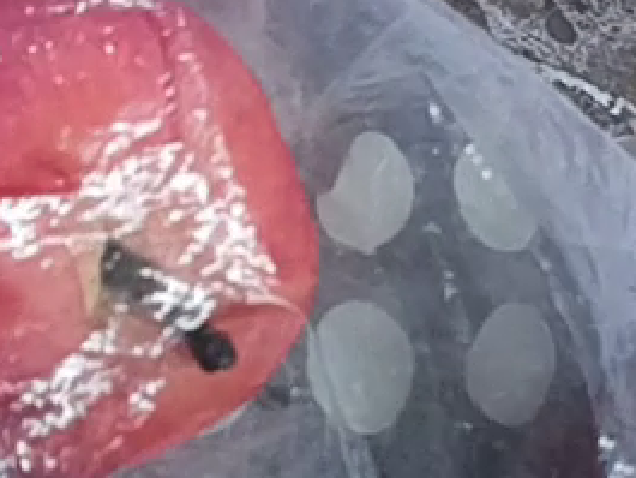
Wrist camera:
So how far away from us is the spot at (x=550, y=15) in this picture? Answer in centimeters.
Approx. 25.7 cm
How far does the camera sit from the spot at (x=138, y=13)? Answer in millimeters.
Approx. 104 mm
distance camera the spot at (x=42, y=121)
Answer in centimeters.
Approx. 9.5 cm
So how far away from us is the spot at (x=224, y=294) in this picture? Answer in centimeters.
Approx. 10.1 cm
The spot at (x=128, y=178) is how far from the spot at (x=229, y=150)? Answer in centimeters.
Approx. 1.4 cm
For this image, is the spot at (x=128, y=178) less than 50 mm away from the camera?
No
